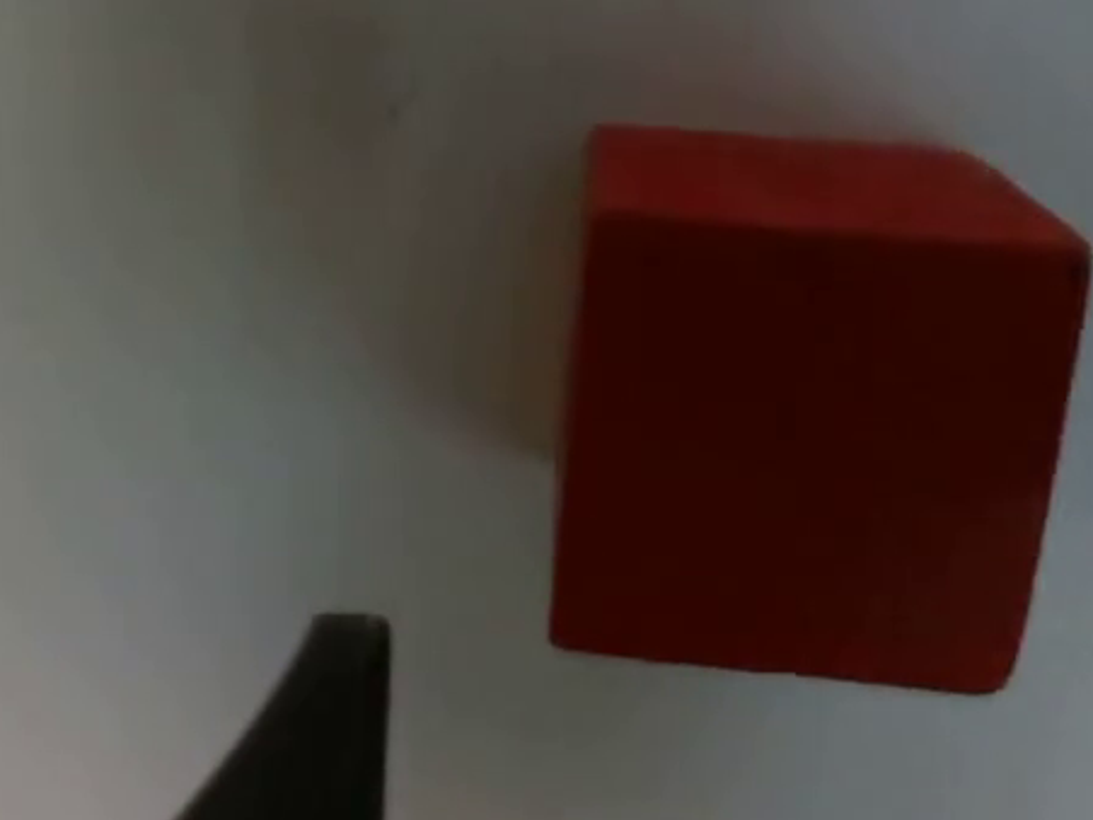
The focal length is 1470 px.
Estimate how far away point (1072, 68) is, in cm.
19.1
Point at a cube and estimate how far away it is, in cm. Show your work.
Pixel: (813, 410)
Edges: (566, 381), (1061, 432)
Apparent size = √((1061 − 566)² + (432 − 381)²) = 498 px
Physical size ≈ 5.0 cm
Distance = focal length × physical size / apparent size = 1470 × 5.0 / 498 = 14.8 cm
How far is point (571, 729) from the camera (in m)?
0.219
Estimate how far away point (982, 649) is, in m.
0.156
